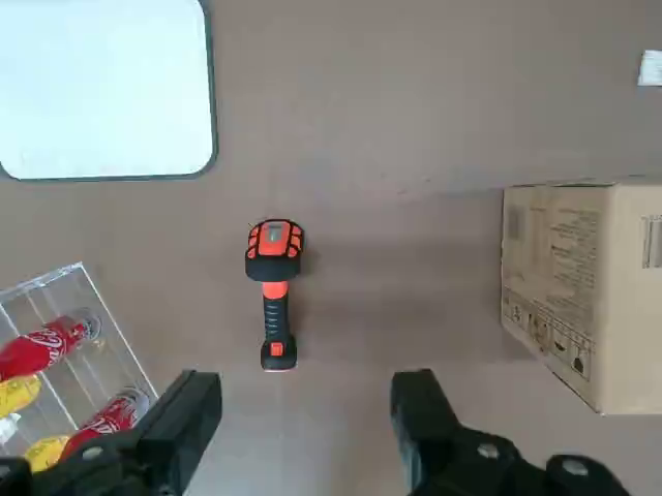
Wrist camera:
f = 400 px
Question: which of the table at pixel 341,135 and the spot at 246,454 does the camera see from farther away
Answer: the spot at 246,454

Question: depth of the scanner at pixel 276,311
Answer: 51.0 centimetres

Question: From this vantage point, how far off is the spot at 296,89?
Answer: 53.2 centimetres

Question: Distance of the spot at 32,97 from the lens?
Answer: 54.3 centimetres

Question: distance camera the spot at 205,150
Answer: 54.7 centimetres

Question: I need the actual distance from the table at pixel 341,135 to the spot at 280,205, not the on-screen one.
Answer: 12.6 centimetres

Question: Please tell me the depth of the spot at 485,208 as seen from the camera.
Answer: 55.1 centimetres

